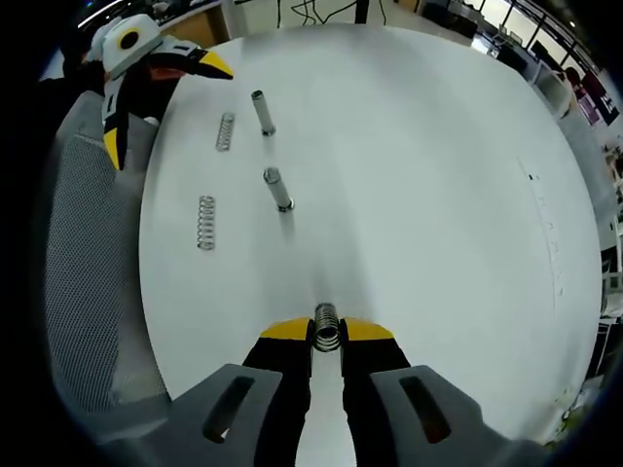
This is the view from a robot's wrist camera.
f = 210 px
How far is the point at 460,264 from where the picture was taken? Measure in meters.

about 0.165 m

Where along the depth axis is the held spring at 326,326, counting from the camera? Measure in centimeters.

about 10.8 cm

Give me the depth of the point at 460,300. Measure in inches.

about 6.1 in

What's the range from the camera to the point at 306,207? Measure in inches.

about 7.1 in

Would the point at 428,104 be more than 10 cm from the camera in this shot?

yep

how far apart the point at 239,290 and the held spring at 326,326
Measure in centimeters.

about 9.0 cm

